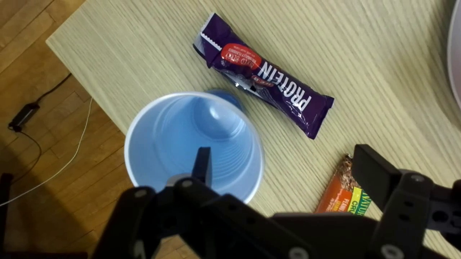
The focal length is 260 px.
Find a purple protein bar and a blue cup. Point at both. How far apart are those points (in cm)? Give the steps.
Purple protein bar: pixel (266, 79), depth ≈ 23.5 cm
Blue cup: pixel (230, 144), depth ≈ 28.1 cm
Difference in the image plane ≈ 6.8 cm
Depth difference = 28.1 - 23.5 = 4.6 cm
Distance = sqrt(difference in the image plane^2 + depth difference^2) = sqrt(6.8^2 + 4.6^2) = 8.2 cm
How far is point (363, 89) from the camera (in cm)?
26.5
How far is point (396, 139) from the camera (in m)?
0.275
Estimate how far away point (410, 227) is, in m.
0.080
